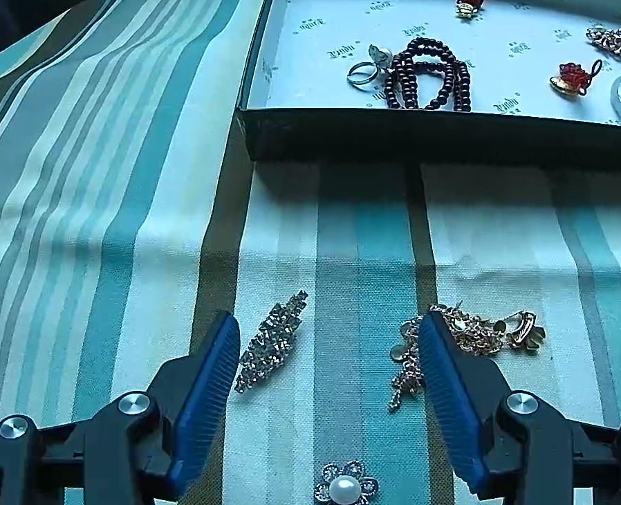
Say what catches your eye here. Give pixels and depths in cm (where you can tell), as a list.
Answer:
- green box (496, 146): 18.5 cm
- bead bracelet (427, 74)
- rhinestone clip (272, 340): 15.6 cm

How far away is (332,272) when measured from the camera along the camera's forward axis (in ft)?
0.57

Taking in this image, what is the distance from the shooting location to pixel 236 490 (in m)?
0.14

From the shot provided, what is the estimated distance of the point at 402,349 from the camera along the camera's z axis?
15.7cm

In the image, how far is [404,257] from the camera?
176 mm

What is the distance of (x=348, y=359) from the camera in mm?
158

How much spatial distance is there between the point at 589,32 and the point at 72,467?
15.48 inches

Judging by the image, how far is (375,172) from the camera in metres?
0.20

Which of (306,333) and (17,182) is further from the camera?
(17,182)

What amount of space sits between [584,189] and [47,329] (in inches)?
10.84

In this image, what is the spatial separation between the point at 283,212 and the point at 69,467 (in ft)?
0.47

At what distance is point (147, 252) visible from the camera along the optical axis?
0.603 feet

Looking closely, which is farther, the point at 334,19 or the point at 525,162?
the point at 334,19

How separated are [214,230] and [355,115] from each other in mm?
81

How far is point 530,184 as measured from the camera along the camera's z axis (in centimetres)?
19.2

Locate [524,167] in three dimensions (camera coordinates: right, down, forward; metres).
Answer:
(0.110, -0.043, 0.197)

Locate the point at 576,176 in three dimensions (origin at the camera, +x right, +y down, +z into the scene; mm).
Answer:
(142, -39, 193)

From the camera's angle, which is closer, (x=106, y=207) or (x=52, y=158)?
(x=106, y=207)
